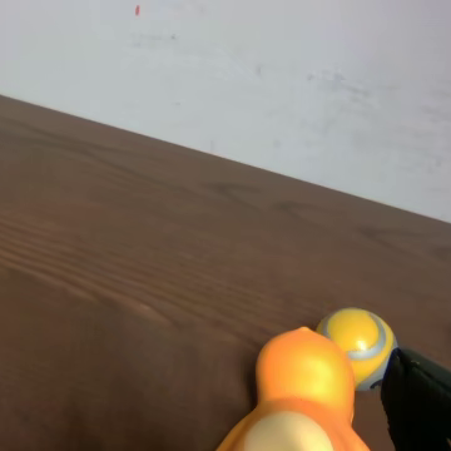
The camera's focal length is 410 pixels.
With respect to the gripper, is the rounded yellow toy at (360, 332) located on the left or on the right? right
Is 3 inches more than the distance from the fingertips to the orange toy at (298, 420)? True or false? false
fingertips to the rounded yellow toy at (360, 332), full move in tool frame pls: right: 4.8 inches, down: 4.6 inches, forward: 5.9 inches
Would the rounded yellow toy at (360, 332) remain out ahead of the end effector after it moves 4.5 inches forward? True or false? true
